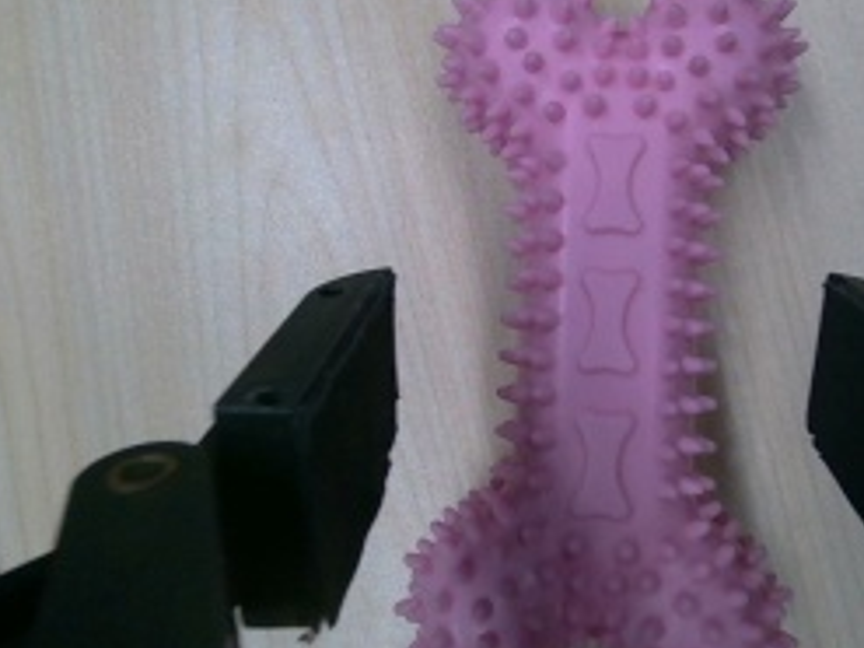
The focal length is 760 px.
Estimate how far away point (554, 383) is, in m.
0.113
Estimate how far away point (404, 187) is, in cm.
14.5
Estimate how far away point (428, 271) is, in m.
0.143
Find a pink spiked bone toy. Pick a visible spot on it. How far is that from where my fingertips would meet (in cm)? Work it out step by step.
Where the fingertips would meet: at (590, 310), depth: about 11.2 cm
Pink spiked bone toy: at (596, 555), depth: about 10.8 cm
Ahead = object depth - fingertip depth = 10.8 - 11.2 = -0.4 cm
Right of the fingertips: about 0.1 cm
Down from the fingertips: about 3.5 cm
Distance = sqrt(ahead^2 + right^2 + down^2) = sqrt((-0.4)^2 + 0.1^2 + 3.5^2) = 3.5 cm
